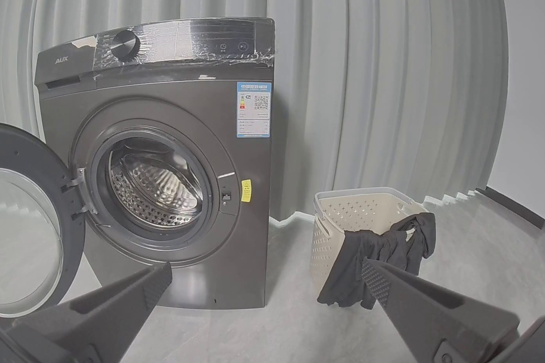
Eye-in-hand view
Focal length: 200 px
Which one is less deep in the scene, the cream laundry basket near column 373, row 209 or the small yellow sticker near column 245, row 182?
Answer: The small yellow sticker, by the look of it.
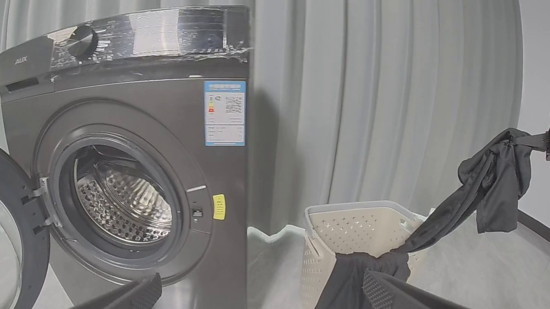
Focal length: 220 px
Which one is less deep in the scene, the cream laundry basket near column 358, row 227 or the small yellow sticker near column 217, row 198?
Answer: The small yellow sticker, by the look of it.
